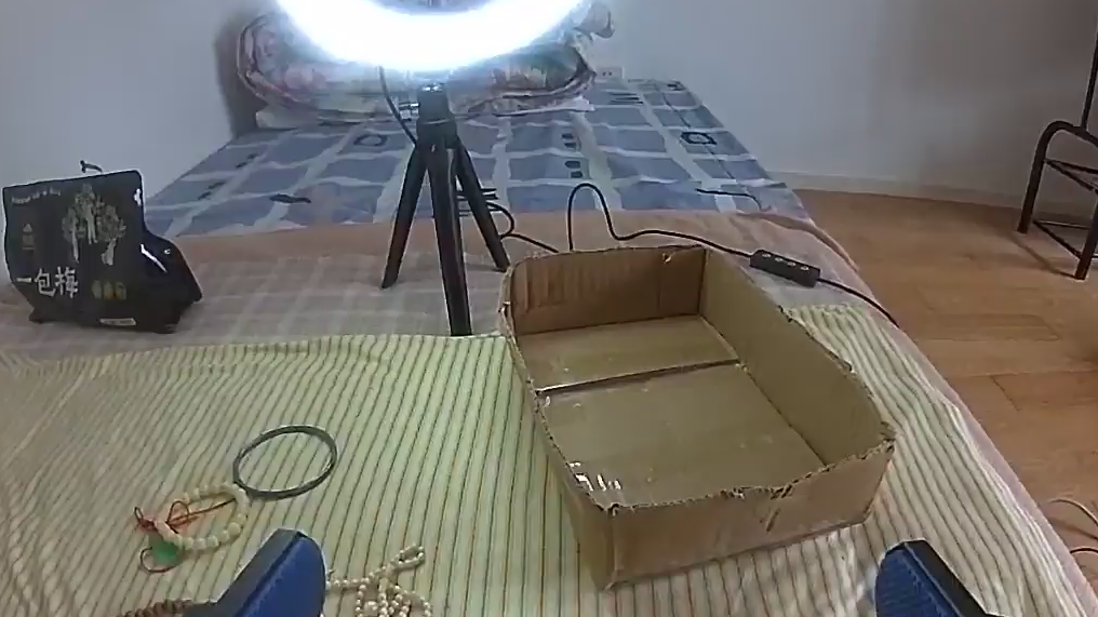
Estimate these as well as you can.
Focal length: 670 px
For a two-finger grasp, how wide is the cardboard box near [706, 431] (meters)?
Approx. 0.181 m
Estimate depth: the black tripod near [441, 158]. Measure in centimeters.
Approx. 49.9 cm
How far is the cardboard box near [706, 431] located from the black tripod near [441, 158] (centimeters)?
Approx. 29.0 cm
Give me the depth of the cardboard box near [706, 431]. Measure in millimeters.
Approx. 416 mm
